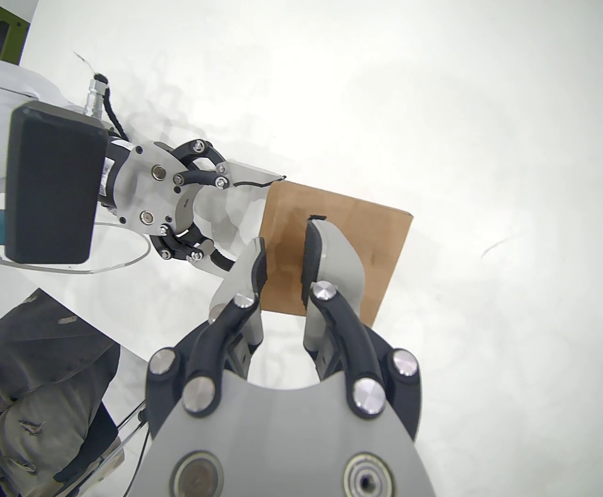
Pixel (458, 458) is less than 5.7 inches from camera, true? No.
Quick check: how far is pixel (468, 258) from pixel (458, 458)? 9.2 inches.
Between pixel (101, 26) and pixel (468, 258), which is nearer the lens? Pixel (468, 258).
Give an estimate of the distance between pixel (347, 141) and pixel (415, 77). 3.2 inches.
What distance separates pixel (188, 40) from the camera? 9.0 inches.
